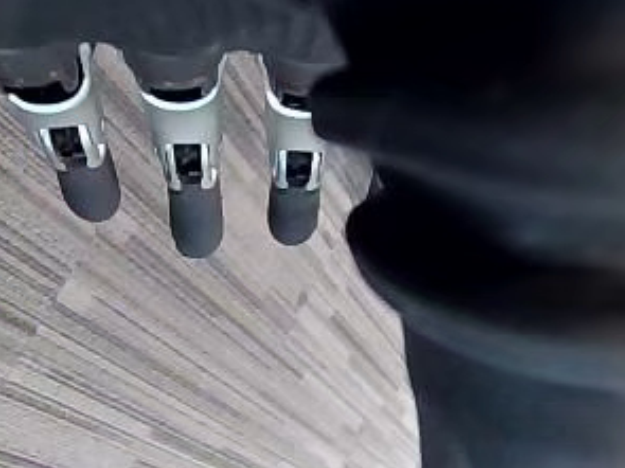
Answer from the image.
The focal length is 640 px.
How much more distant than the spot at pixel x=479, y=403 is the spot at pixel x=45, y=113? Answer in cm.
4.8 centimeters
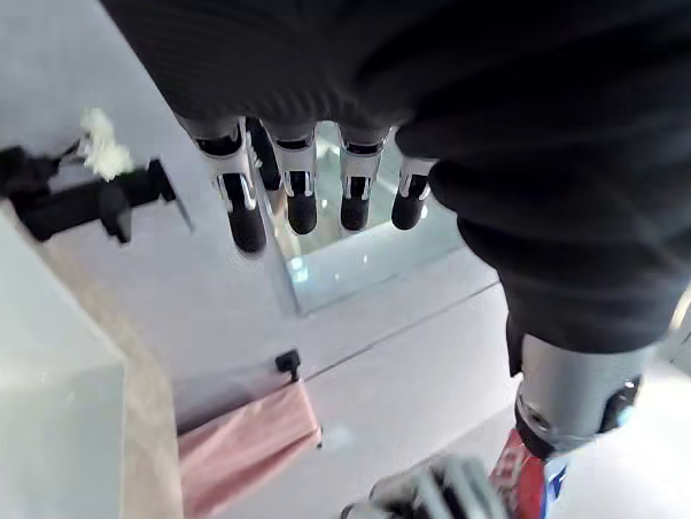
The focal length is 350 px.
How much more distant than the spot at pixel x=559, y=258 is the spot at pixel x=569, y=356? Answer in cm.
8.0 centimeters
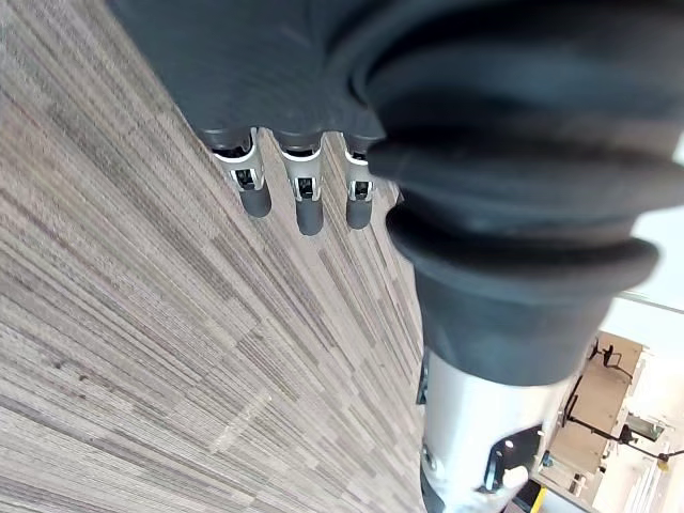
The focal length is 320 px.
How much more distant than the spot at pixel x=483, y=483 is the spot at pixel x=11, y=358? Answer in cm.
31.8 centimeters
